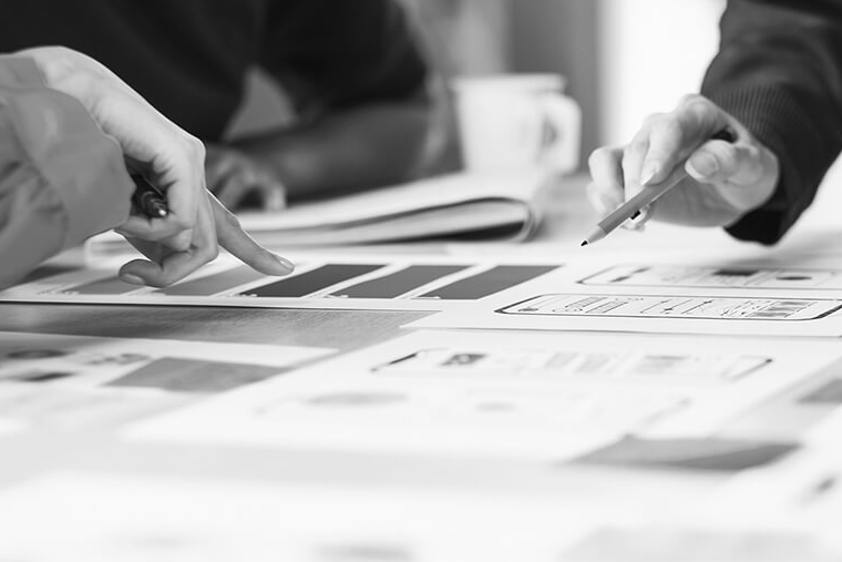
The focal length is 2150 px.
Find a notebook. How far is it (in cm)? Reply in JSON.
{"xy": [406, 212], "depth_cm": 129.4}
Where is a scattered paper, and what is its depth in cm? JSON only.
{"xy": [499, 396], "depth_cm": 83.7}
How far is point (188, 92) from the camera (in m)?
1.72
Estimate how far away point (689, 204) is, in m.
1.22
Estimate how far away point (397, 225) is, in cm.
130.1
